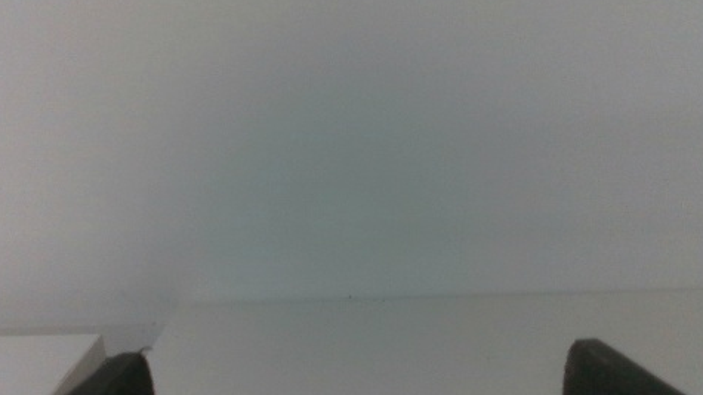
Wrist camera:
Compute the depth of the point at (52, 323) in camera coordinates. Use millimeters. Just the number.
677

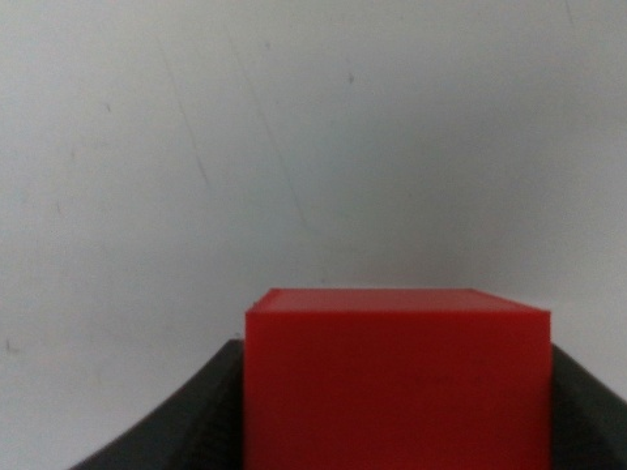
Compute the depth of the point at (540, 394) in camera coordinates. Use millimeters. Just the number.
101

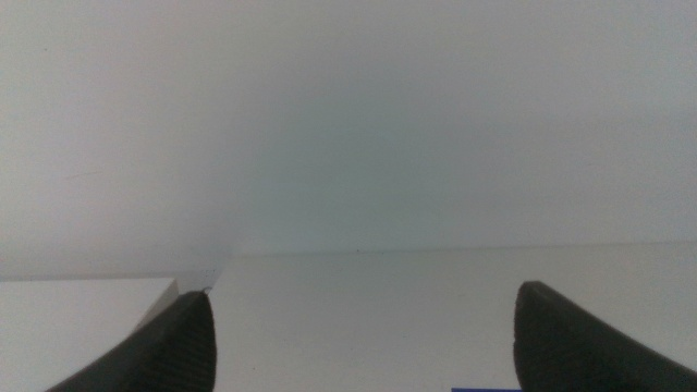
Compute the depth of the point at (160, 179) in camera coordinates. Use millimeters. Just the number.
637

